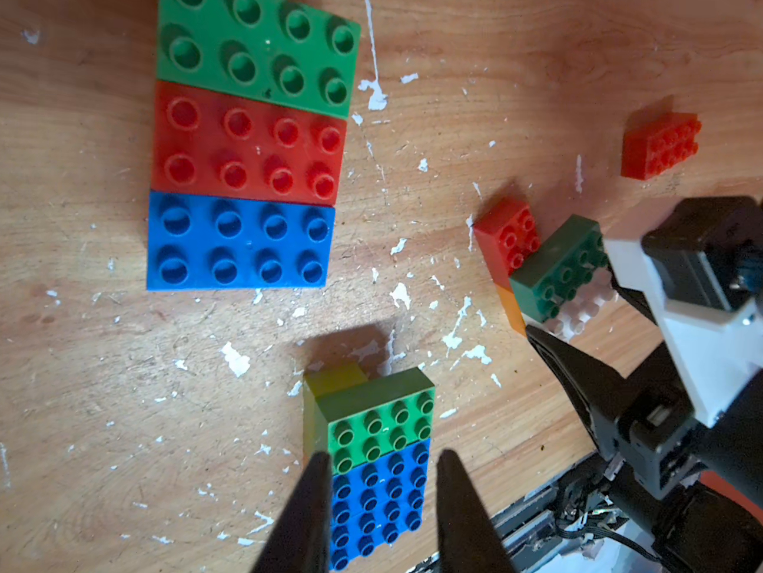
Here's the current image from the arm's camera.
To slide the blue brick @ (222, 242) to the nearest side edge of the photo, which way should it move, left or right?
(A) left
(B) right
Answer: (A) left
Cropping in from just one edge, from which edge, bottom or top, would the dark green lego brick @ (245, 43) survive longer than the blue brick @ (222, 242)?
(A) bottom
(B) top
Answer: (A) bottom
